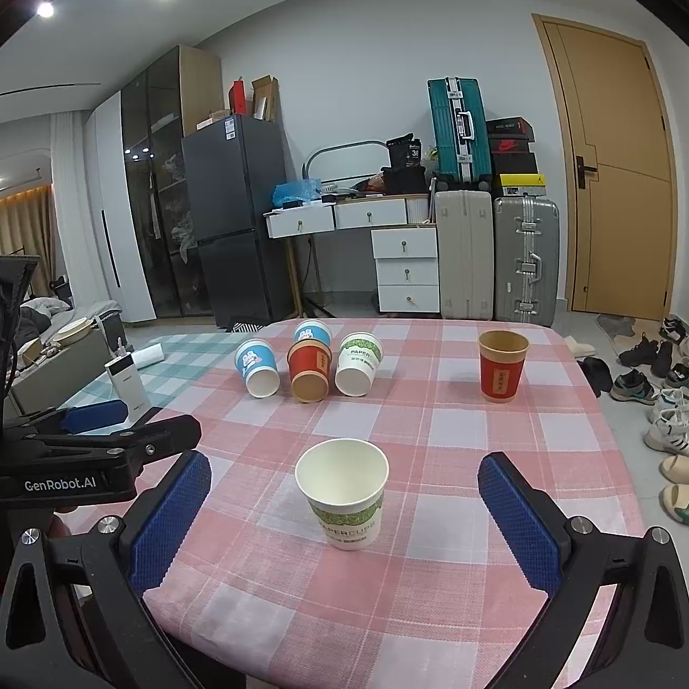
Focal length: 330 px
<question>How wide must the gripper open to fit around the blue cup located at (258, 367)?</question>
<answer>0.064 meters</answer>
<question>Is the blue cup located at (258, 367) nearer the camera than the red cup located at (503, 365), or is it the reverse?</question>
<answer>the red cup</answer>
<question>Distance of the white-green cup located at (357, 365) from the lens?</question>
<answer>0.476 meters</answer>
